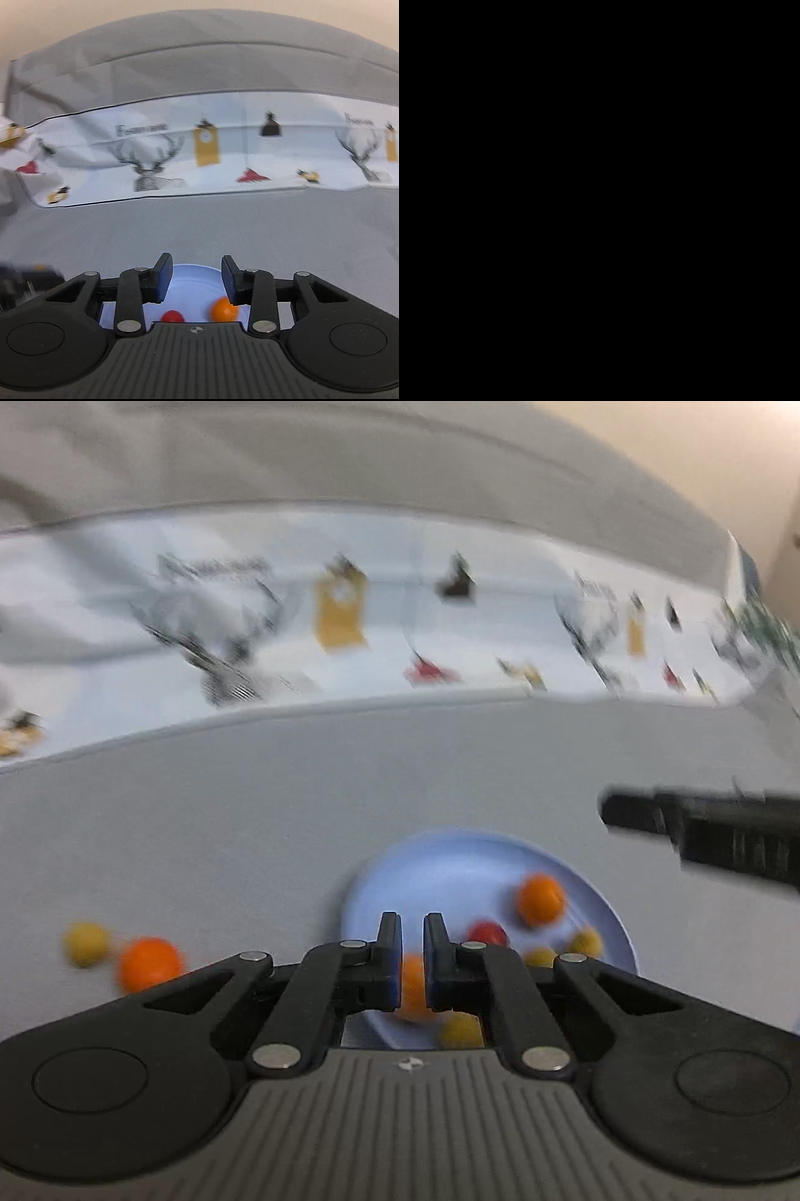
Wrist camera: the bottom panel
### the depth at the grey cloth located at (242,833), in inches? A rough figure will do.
13 in

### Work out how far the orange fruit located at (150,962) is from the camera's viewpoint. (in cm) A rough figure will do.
21 cm

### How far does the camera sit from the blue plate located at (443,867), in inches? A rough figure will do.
13 in

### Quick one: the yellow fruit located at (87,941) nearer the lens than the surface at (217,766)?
yes

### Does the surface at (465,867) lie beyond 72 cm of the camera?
no

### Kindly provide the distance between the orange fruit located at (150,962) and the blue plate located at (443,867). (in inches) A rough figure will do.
8 in

